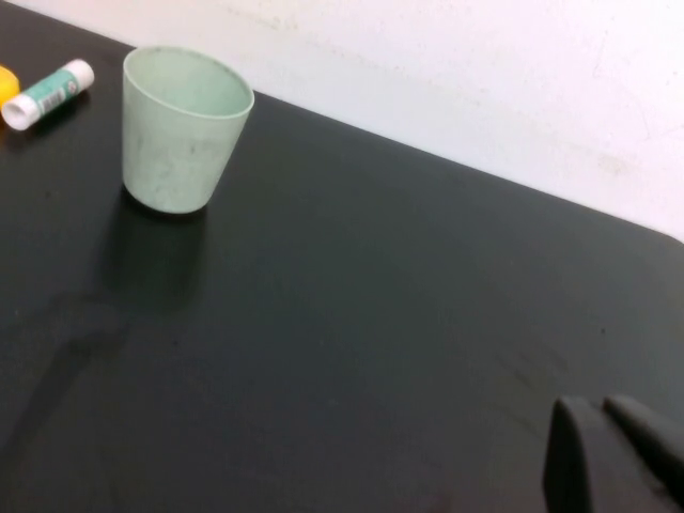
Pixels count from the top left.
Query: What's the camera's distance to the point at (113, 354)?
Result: roughly 33.6 cm
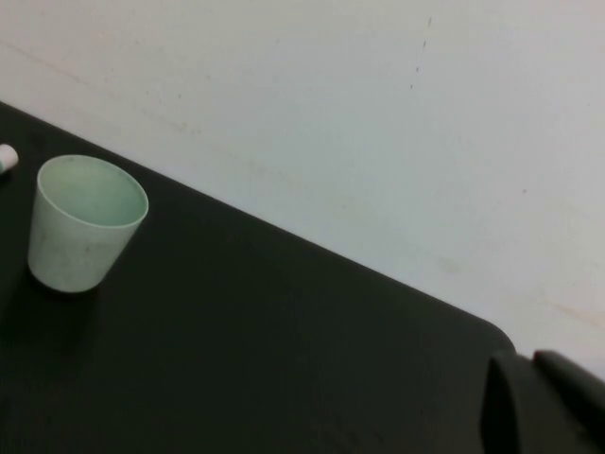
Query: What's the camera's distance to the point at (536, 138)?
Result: roughly 58.9 cm
